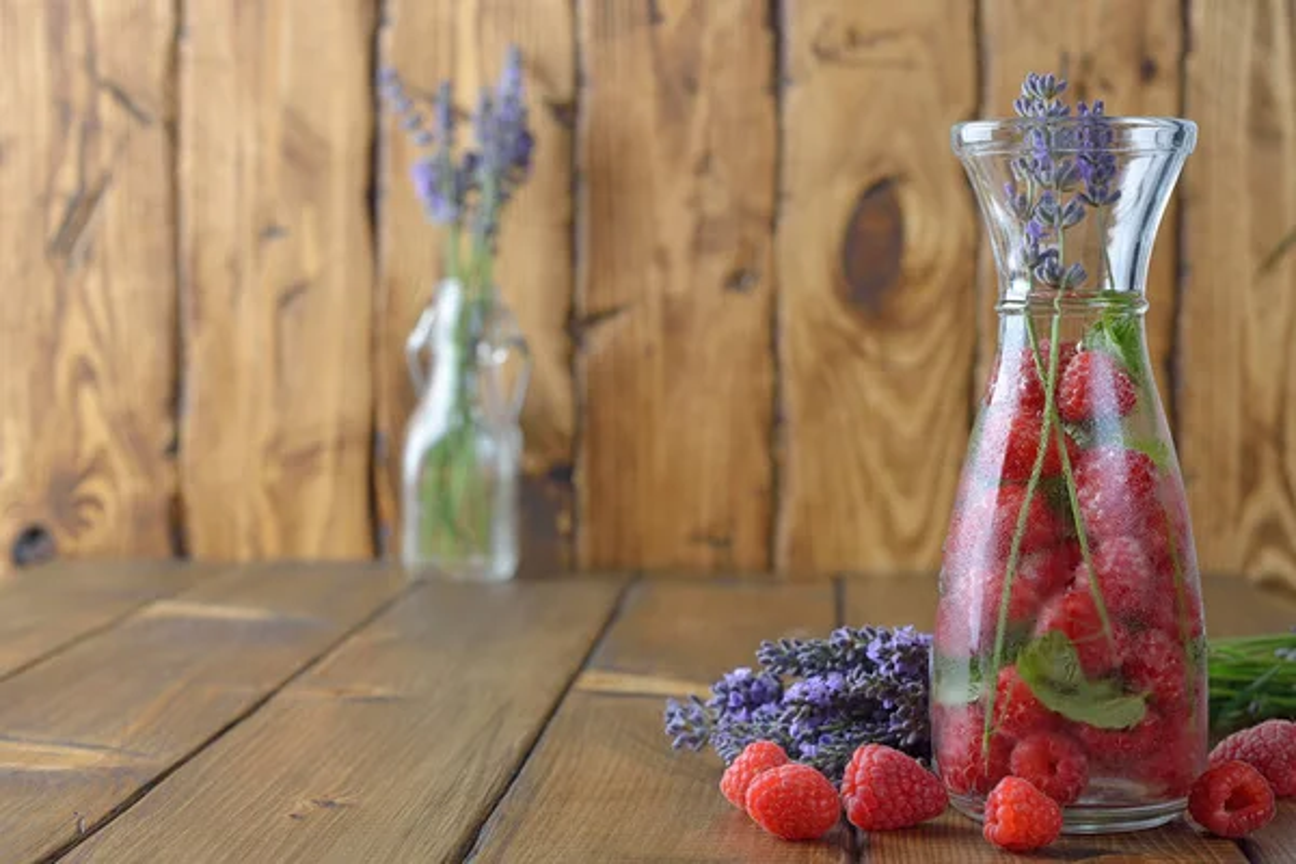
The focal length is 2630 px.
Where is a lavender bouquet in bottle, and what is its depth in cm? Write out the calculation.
Location: (467, 338)
Edges: (463, 575), (510, 48)
Size in the image = sqrt((510 - 463)**2 + (575 - 48)**2) = 529 px
True size ~ 22.1 cm
Depth = focal length * true size / size in the image = 2630 * 22.1 / 529 = 109.9 cm
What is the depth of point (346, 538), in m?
1.174
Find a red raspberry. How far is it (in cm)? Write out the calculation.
Location: (793, 802)
Edges: (748, 791), (839, 813)
Size in the image = sqrt((839 - 748)**2 + (813 - 791)**2) = 94 px
True size ~ 2.4 cm
Depth = focal length * true size / size in the image = 2630 * 2.4 / 94 = 67.1 cm
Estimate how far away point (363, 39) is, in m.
1.150
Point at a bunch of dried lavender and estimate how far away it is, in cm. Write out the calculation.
Location: (817, 698)
Edges: (666, 724), (927, 681)
Size in the image = sqrt((927 - 666)**2 + (724 - 681)**2) = 265 px
True size ~ 7.1 cm
Depth = focal length * true size / size in the image = 2630 * 7.1 / 265 = 70.5 cm
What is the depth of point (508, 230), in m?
1.142
